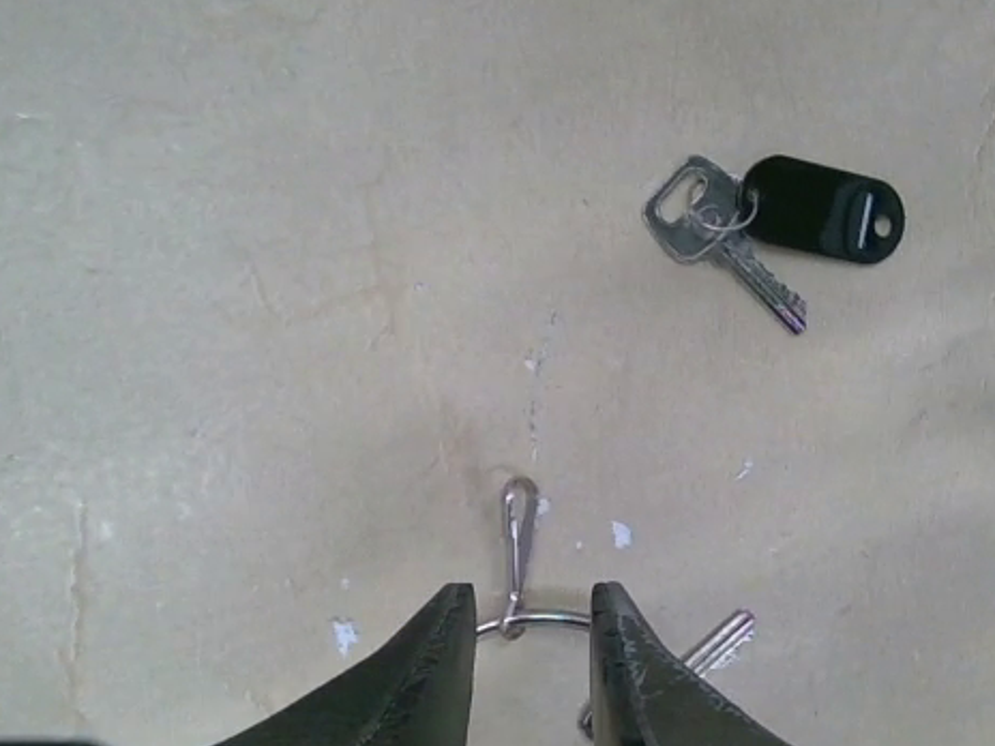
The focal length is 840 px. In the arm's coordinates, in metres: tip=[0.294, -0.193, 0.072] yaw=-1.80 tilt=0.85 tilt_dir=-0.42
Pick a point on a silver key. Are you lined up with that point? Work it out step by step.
Silver key: at (708, 230)
Spot straight below the gripper: (494, 563)
Gap right in the picture ≈ 0.054 m
Gap up in the picture ≈ 0.084 m
Picture right, in the arm's axes = (cos(yaw), sin(yaw)) = (cos(-1.80), sin(-1.80)) = (-0.227, -0.974)
Picture up, in the arm's axes = (-sin(yaw), cos(yaw)) = (0.974, -0.227)
Move = gap right × picture right + gap up × picture up = 0.054 × (-0.227, -0.974) + 0.084 × (0.974, -0.227) = (0.070, -0.072) m
Target = tip + move = (0.294, -0.193) + (0.070, -0.072) = (0.364, -0.265) m
Length of the move = √(0.070² + (-0.072)²) = 0.100 m
Lined up (within 0.02 m)? 0.100 ≥ 0.02, so no
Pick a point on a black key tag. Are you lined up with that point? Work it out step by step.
Black key tag: at (818, 209)
Spot straight below the gripper: (494, 563)
Gap right in the picture ≈ 0.083 m
Gap up in the picture ≈ 0.090 m
Picture right, in the arm's axes = (cos(yaw), sin(yaw)) = (cos(-1.80), sin(-1.80)) = (-0.227, -0.974)
Picture up, in the arm's axes = (-sin(yaw), cos(yaw)) = (0.974, -0.227)
Move = gap right × picture right + gap up × picture up = 0.083 × (-0.227, -0.974) + 0.090 × (0.974, -0.227) = (0.069, -0.101) m
Target = tip + move = (0.294, -0.193) + (0.069, -0.101) = (0.363, -0.294) m
Length of the move = √(0.069² + (-0.101)²) = 0.122 m
Lined up (within 0.02 m)? 0.122 ≥ 0.02, so no
